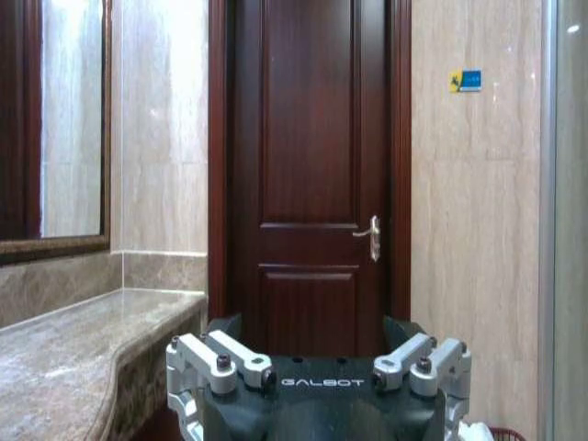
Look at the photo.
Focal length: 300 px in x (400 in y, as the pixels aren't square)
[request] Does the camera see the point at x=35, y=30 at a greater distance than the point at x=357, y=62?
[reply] no
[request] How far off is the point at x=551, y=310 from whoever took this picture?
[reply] approx. 1.15 m
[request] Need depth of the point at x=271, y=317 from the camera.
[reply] approx. 1.33 m
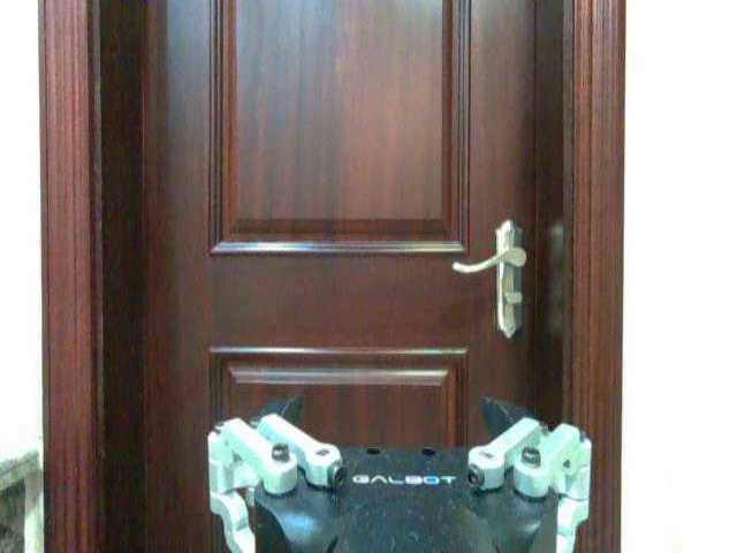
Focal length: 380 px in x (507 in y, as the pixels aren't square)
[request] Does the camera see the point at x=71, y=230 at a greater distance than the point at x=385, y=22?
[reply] no
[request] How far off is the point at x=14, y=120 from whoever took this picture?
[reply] approx. 0.56 m
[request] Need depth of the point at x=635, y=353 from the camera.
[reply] approx. 0.55 m
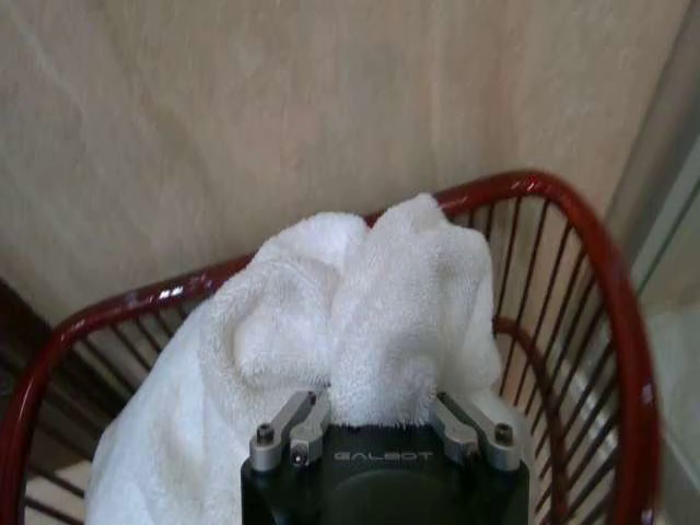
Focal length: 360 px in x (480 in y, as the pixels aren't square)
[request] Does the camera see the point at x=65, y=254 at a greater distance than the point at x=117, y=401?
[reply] no
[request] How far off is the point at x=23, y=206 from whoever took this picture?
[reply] approx. 0.24 m
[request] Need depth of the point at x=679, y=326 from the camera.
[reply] approx. 0.34 m
